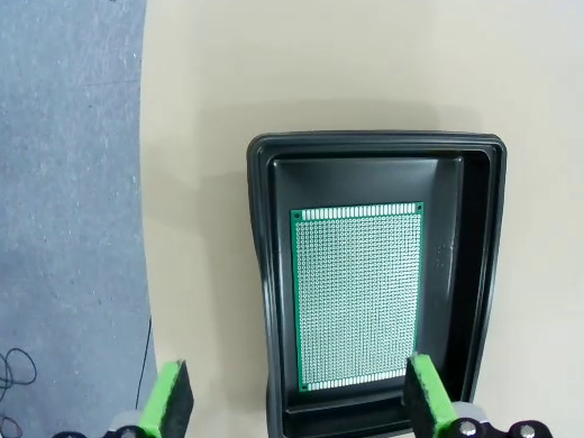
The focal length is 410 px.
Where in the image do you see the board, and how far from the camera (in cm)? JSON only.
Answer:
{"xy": [356, 298], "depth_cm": 23.8}

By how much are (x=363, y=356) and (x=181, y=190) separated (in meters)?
0.152

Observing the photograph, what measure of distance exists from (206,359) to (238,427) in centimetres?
5.9

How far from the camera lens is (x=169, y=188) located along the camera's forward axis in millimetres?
211

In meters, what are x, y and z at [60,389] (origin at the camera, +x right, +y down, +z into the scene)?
(-0.800, 0.570, 1.141)

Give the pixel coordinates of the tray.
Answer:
(282, 306)

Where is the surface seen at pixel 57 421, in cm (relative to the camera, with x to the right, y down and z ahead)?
(-85.8, 72.1, 116.5)

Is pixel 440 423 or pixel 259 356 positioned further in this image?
pixel 259 356

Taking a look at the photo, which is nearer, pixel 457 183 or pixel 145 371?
pixel 457 183

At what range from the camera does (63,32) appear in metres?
0.924

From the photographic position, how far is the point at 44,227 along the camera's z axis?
1034 mm

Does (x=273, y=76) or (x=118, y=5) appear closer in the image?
(x=273, y=76)

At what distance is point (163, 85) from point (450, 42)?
0.168 meters

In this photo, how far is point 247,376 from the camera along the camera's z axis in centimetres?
24.1

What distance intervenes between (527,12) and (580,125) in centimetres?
9.2

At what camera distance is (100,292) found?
109.8cm

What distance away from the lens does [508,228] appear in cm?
24.9

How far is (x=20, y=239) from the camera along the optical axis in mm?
1027

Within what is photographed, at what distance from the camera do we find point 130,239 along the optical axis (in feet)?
3.549
